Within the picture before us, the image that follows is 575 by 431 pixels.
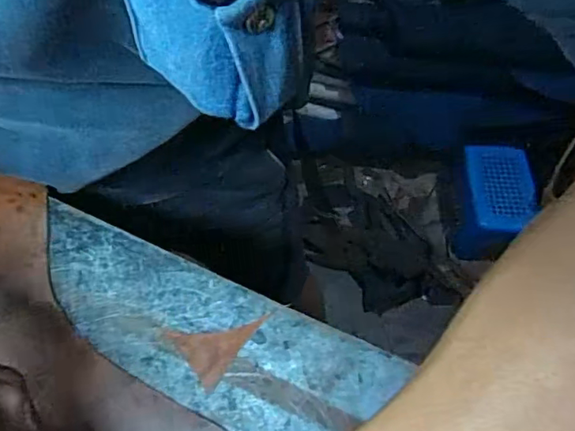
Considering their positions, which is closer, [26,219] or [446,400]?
[446,400]

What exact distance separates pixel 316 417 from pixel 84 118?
0.224 meters

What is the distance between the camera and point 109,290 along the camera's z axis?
0.370m

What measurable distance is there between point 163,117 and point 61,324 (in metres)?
0.175

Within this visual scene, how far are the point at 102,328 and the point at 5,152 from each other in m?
0.129

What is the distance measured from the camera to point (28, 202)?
0.384m

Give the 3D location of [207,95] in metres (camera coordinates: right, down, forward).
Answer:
(-0.030, -0.045, 0.204)

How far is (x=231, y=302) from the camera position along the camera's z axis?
1.215 ft

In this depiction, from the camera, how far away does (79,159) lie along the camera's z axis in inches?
12.65

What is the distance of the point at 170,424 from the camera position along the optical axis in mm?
337

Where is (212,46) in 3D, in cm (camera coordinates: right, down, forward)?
(-2.5, -5.7, 18.4)

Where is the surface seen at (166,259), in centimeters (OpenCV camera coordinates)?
(-8.5, 3.1, 38.0)

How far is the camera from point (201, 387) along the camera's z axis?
34.8 cm

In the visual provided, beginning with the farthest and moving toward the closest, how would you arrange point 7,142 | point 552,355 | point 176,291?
point 176,291 → point 7,142 → point 552,355

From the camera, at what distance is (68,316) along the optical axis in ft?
1.185

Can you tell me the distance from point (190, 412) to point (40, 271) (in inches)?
5.54

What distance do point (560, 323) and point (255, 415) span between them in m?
0.237

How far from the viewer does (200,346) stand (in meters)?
0.357

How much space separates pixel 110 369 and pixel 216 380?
0.222 feet

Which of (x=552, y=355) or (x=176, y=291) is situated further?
(x=176, y=291)

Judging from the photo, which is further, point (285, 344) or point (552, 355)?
point (285, 344)

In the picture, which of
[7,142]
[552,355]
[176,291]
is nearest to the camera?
[552,355]

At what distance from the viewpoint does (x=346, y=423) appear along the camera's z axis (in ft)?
1.118
